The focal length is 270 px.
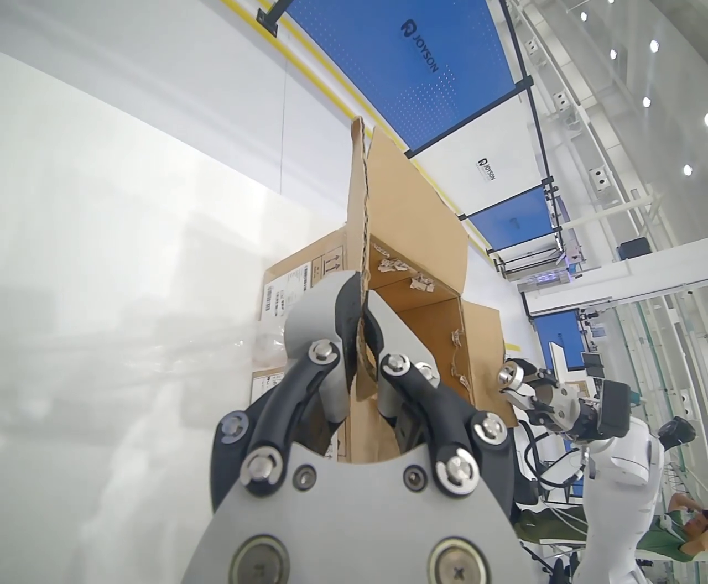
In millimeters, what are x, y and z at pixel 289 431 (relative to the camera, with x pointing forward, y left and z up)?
(70, 19, -37)

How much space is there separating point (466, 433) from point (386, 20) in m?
2.201

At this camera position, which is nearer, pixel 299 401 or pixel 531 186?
pixel 299 401

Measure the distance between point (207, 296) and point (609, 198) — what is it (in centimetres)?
689.2

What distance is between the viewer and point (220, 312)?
12.02 inches

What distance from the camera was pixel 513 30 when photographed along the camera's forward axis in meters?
1.540

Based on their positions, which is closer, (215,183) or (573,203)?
(215,183)

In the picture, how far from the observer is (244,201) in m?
0.366

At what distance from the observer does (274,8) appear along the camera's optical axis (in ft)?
4.570

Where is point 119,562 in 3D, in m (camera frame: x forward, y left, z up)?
(0.184, 0.195, -0.218)

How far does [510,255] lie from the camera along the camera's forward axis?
4.635 metres

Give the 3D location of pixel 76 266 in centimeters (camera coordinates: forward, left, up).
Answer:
(21.5, 24.8, 2.3)

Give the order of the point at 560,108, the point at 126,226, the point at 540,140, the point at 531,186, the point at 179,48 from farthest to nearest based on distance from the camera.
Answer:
the point at 560,108 → the point at 531,186 → the point at 540,140 → the point at 179,48 → the point at 126,226

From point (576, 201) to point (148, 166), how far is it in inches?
267.43

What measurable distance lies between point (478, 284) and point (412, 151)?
2076mm

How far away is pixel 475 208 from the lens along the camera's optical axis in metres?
3.417

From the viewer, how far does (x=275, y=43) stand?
1490 mm

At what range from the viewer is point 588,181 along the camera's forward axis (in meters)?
4.854

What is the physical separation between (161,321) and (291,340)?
0.235m

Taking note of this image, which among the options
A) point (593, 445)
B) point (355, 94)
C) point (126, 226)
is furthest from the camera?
point (355, 94)

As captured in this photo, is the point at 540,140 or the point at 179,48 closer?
the point at 179,48

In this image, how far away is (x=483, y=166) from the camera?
8.816ft

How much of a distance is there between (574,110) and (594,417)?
672.1cm
